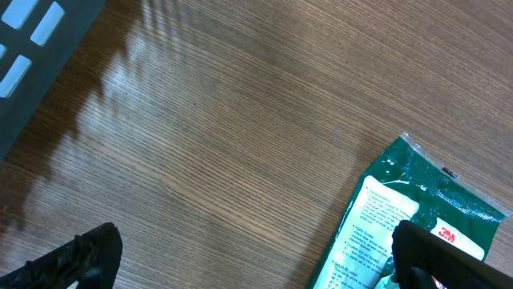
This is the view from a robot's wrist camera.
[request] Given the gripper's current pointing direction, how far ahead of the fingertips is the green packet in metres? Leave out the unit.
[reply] 0.115
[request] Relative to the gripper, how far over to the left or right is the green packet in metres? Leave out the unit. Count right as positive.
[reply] +0.133
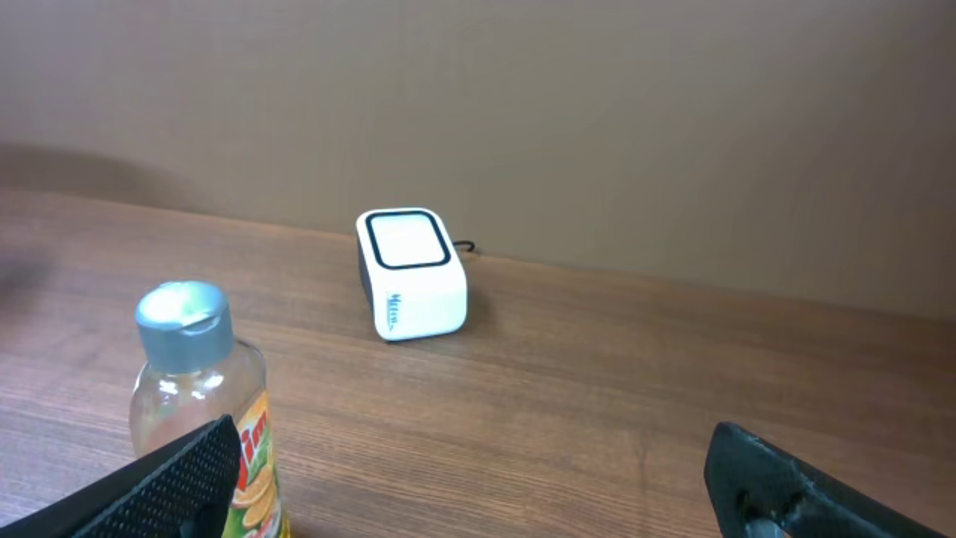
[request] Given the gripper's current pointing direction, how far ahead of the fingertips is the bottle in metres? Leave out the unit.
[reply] 0.077
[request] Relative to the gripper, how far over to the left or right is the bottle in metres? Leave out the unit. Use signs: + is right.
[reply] -0.105
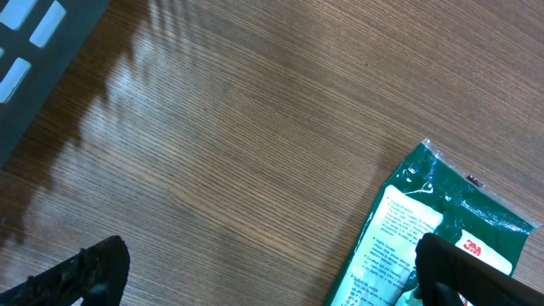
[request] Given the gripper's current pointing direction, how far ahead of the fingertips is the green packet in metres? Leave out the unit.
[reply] 0.118
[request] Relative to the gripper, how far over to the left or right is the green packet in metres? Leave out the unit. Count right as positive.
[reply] +0.134
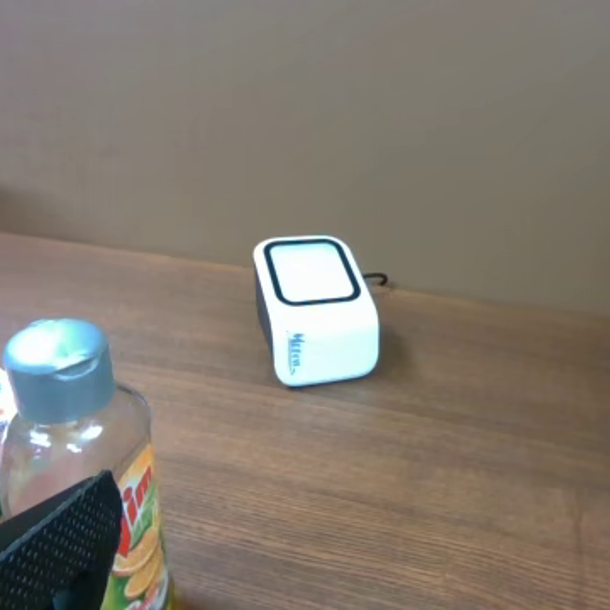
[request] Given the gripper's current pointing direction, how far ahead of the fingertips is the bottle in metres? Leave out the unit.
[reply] 0.077
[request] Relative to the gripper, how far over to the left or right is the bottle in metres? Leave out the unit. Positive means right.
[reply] -0.105
